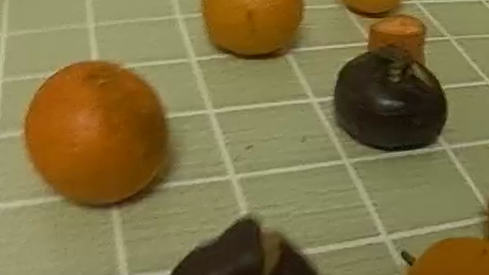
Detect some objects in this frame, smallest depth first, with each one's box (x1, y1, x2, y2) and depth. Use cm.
1. orange fruit: [23, 60, 168, 205], 17.8 cm
2. small brown fruit: [334, 46, 448, 150], 21.5 cm

